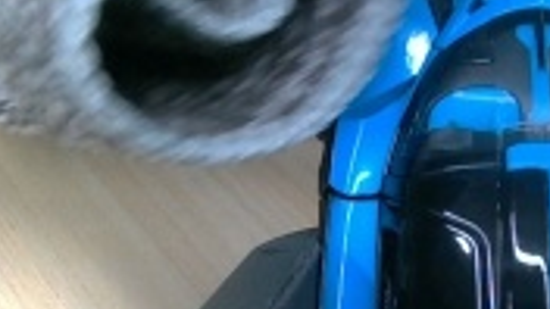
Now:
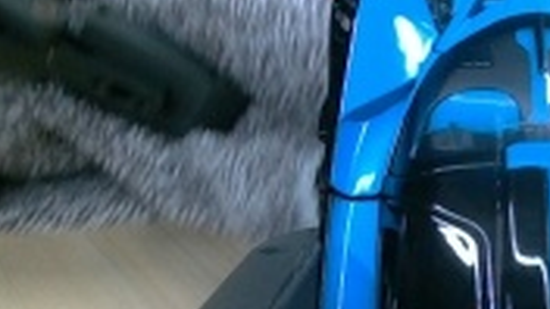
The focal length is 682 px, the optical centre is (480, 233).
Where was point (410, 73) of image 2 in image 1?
moved
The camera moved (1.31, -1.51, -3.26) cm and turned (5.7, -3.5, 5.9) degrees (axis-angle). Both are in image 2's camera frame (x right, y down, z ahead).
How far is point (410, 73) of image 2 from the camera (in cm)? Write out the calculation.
In image 1: it moved, so can't triangulate
Depth by eye ≈ 8.9 cm
